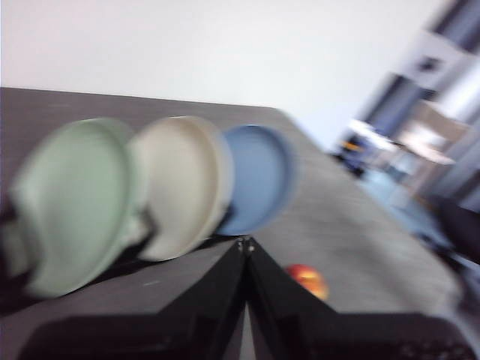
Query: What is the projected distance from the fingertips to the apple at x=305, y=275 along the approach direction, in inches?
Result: About 13 in.
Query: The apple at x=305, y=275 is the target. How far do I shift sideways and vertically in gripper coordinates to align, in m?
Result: Go 0.10 m right and 0.26 m down.
